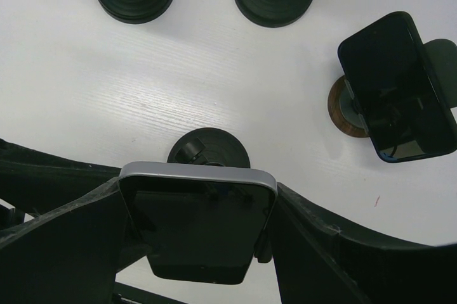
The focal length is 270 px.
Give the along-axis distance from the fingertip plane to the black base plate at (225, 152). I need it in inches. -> 5.9 in
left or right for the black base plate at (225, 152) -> Right
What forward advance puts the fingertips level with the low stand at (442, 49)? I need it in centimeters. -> 15.4 cm
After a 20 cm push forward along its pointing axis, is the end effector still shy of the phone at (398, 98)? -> No
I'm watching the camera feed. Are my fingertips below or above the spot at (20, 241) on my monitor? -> Above
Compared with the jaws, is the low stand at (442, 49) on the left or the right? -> Right
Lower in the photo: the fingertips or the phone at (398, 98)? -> The fingertips
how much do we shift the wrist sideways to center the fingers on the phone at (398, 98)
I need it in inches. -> 8.2 in right
